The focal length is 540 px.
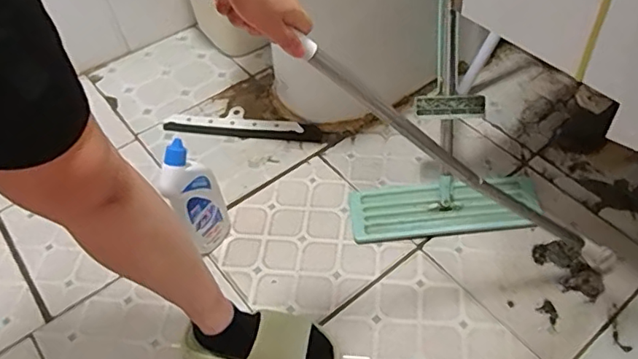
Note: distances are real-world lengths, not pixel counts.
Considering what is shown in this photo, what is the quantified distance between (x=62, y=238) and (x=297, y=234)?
1.405 feet

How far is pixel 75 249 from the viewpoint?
99.5 cm

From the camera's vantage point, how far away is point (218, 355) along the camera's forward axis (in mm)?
815

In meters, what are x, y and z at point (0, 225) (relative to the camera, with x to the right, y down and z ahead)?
(-0.593, 0.086, 1.039)

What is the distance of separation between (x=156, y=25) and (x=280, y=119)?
0.486 metres

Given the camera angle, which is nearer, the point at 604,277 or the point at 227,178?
the point at 604,277

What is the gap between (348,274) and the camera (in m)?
0.912

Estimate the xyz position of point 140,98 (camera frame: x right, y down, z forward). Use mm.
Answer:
(-401, -184, 1234)

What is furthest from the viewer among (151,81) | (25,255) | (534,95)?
(151,81)

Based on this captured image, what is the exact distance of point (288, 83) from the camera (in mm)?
1116

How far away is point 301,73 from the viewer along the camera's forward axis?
1.079m

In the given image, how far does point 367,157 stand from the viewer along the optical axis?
107.2cm

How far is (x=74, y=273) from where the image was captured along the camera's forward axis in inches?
37.72

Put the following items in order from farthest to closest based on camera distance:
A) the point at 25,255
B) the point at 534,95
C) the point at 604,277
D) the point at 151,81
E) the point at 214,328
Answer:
1. the point at 151,81
2. the point at 534,95
3. the point at 25,255
4. the point at 604,277
5. the point at 214,328

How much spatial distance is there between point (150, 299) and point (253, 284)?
169mm

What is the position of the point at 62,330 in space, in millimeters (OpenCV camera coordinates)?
(-413, 243, 895)

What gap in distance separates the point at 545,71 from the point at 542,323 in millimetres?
601

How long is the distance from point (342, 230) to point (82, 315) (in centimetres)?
45.3

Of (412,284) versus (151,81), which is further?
(151,81)

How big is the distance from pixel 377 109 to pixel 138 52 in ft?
3.044

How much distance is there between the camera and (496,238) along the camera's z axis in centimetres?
92.8

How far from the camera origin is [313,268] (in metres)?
0.923
